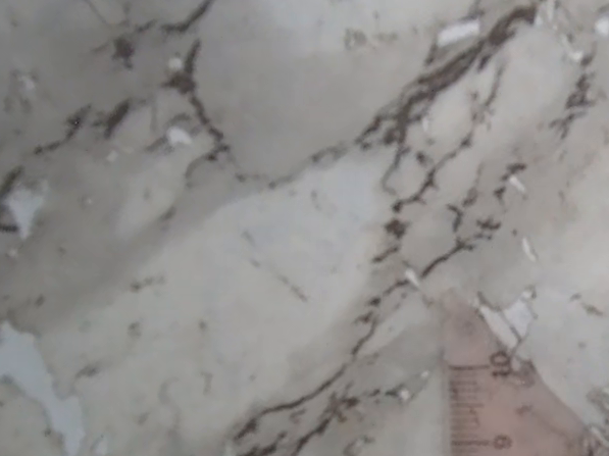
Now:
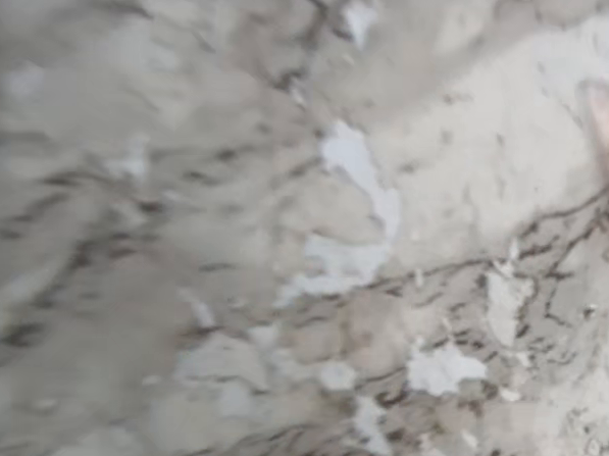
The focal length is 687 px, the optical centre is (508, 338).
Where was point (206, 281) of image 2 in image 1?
out of view
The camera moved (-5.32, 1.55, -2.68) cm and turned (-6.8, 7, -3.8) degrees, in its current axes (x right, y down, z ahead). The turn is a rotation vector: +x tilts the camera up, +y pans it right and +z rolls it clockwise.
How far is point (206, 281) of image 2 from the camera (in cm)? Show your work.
Match in image 1: out of view, so can't triangulate
Depth ~ 11.1 cm
